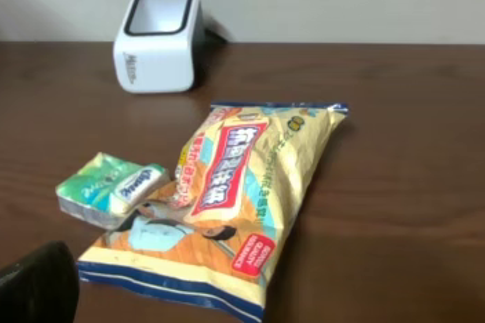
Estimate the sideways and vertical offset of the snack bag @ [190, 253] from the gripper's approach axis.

To line the gripper up with the snack bag @ [190, 253] in its own frame, it should move 60 mm to the left and 107 mm down.

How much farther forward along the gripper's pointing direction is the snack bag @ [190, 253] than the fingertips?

About 125 mm along the axis.

